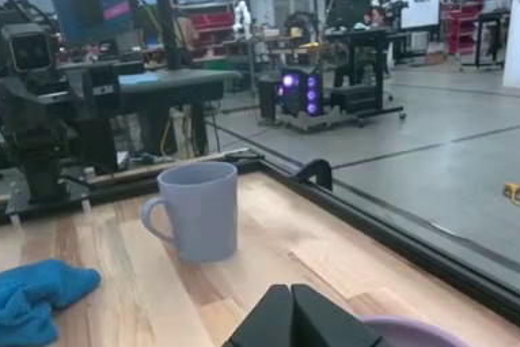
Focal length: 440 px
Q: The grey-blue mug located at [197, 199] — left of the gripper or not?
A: Yes
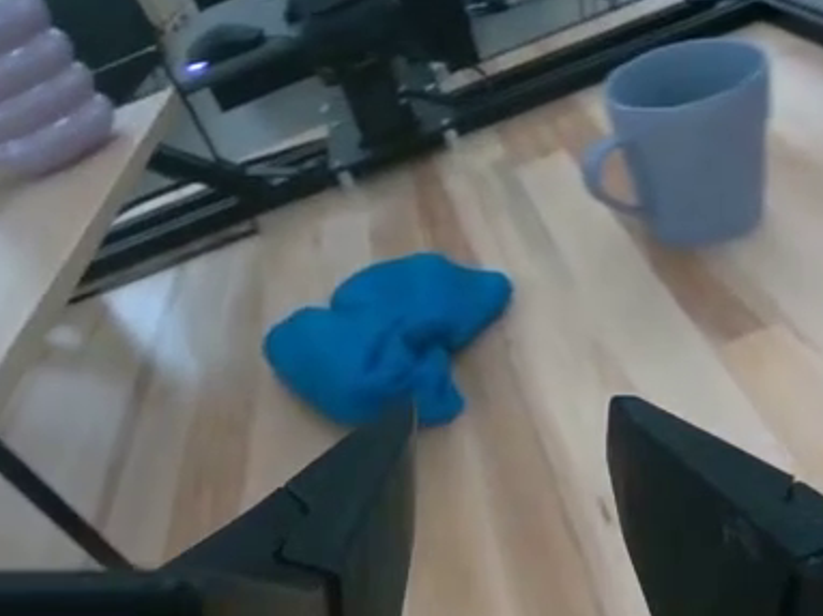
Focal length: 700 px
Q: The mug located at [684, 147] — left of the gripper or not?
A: No
